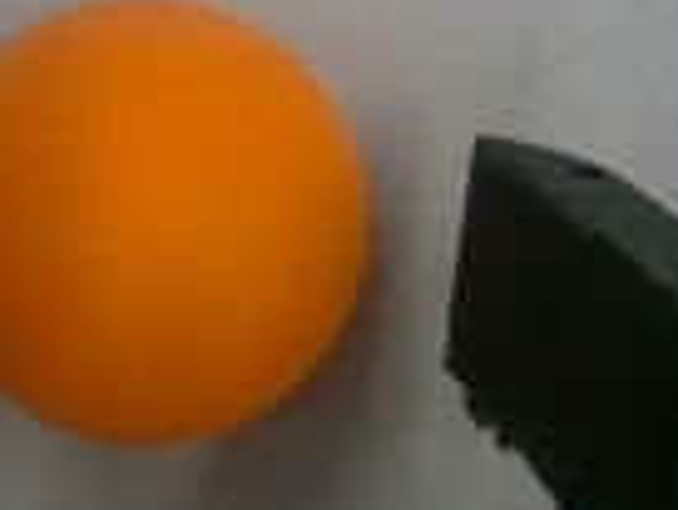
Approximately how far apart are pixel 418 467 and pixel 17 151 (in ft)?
0.21

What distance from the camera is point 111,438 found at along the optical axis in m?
0.10

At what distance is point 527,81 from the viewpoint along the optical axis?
0.12 m

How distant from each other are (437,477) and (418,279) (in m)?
0.02

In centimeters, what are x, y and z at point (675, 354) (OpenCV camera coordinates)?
(2.0, 0.6, 7.6)

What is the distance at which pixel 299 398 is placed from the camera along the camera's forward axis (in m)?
0.13

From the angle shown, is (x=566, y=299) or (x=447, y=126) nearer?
(x=566, y=299)

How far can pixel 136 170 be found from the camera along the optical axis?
8.4cm

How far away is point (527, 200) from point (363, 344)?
42 millimetres

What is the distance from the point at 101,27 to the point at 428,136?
4.5 centimetres

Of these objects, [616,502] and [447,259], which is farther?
[447,259]

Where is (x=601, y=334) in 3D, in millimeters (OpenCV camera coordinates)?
(17, 5, 83)

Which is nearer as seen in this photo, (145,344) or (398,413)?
(145,344)

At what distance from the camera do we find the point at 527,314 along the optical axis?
9.1cm

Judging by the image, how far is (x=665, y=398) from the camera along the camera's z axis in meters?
0.08

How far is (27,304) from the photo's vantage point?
85 mm

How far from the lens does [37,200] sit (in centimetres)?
8.4

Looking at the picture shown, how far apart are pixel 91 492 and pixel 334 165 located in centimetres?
5.4

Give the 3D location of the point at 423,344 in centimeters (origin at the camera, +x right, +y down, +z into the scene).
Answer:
(0.9, 1.0, 12.8)

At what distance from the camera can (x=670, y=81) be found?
0.415 feet

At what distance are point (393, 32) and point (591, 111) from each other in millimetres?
23
